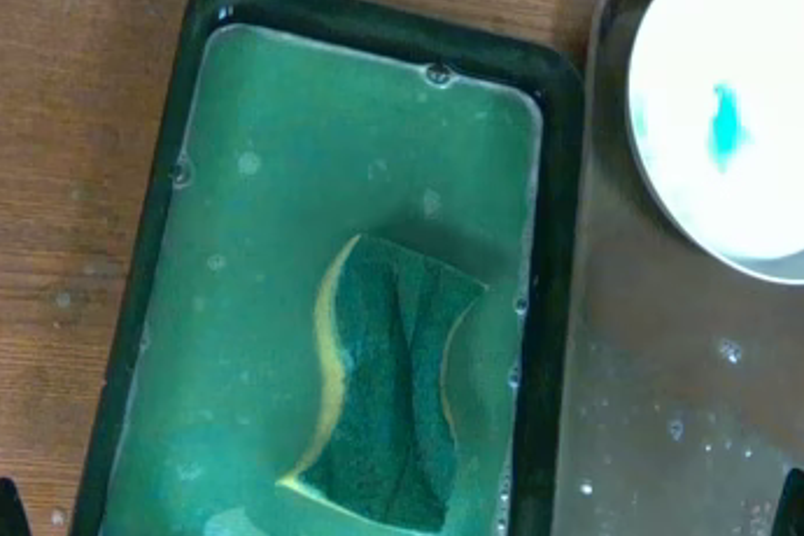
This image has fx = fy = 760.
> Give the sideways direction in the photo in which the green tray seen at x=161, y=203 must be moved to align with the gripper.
right
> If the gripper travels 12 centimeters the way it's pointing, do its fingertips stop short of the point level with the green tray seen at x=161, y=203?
yes
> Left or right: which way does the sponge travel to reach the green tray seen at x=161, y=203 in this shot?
left
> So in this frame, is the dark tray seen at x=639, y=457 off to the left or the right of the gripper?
right
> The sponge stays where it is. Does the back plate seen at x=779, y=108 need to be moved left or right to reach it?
left
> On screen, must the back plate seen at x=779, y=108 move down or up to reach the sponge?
down
